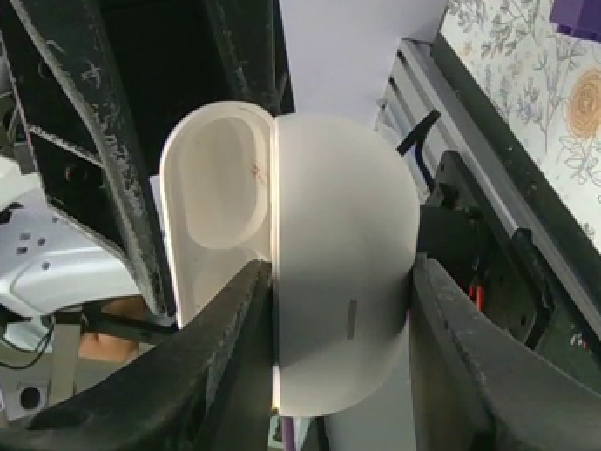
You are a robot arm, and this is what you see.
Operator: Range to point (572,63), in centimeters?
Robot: About 43.5 cm from the camera.
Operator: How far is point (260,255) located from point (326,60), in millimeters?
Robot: I get 647 mm.
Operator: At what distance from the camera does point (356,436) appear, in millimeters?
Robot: Close to 740 mm.
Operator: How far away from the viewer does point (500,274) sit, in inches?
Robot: 18.8 in or so.
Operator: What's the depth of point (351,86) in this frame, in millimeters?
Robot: I'd estimate 786 mm.
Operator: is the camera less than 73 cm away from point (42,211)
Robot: Yep
